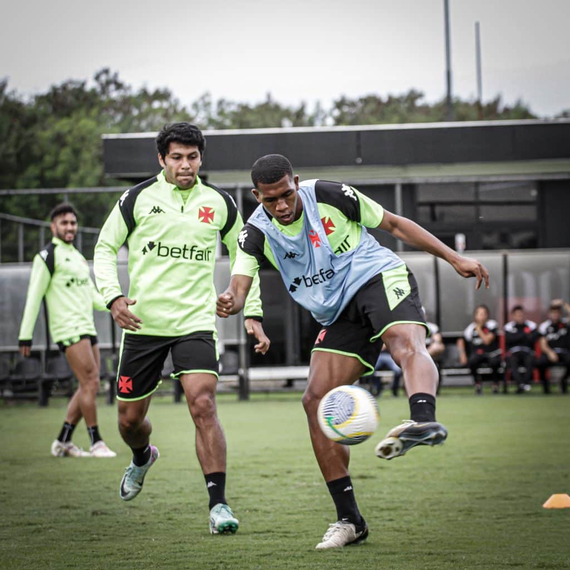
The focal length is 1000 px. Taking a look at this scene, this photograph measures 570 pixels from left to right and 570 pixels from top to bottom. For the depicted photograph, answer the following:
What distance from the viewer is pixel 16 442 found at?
1259 centimetres

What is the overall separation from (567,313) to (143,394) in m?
17.1

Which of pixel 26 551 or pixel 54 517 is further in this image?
pixel 54 517

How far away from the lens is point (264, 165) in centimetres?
546

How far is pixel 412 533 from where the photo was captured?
5930 millimetres

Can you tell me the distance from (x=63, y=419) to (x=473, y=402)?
7.37m

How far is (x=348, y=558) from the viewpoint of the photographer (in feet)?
17.1

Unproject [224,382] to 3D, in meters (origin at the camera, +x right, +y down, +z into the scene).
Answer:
(-1.33, 2.13, 21.98)

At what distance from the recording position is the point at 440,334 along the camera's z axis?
21875mm

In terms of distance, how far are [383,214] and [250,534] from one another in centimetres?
207

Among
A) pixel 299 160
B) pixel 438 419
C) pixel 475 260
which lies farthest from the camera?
pixel 299 160

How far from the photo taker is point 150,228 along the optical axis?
21.7ft

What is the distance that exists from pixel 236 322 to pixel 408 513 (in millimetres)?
15690

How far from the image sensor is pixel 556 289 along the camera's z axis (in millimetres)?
23219

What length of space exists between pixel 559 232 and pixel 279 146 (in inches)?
316

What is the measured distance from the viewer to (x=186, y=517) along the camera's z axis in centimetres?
673

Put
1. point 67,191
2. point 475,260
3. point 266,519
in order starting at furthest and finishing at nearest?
point 67,191, point 266,519, point 475,260

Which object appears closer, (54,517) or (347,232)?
(347,232)

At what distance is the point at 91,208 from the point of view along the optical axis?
4600 cm

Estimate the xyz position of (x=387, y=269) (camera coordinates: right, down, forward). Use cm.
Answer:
(58, -9, 571)

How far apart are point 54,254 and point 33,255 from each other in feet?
61.8

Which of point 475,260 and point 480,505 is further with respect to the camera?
point 480,505

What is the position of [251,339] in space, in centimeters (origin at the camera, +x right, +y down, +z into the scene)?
(-79, 128, 2341)
